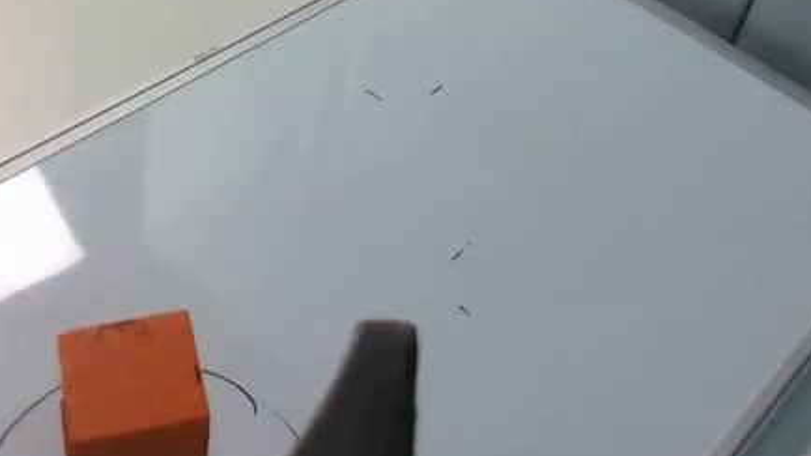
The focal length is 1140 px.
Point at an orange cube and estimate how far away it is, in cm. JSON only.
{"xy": [135, 402], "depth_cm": 42.5}
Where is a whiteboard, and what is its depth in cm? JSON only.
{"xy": [481, 148], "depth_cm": 70.2}
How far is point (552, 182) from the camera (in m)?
0.69
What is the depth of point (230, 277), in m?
0.60
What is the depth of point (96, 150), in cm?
65.3
